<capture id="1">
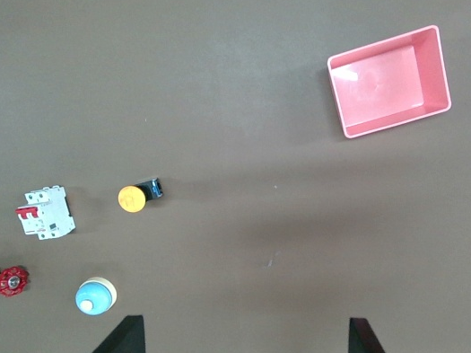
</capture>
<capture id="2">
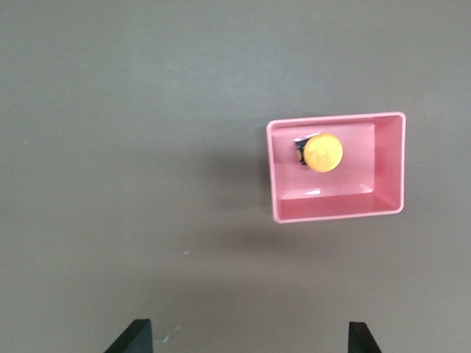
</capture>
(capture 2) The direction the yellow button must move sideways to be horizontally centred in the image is left.
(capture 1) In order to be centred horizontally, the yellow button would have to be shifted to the right.
